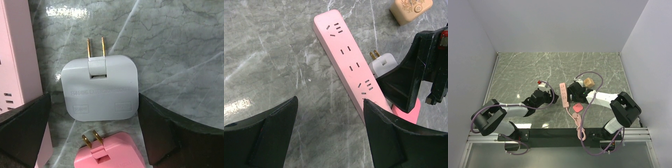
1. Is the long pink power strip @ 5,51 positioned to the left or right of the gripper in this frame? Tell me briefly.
Left, as far as I can tell.
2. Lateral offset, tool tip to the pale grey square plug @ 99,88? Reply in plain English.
0.006 meters right to line up with the pale grey square plug @ 99,88.
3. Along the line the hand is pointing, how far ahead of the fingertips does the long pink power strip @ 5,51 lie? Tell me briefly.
About 0.007 meters.
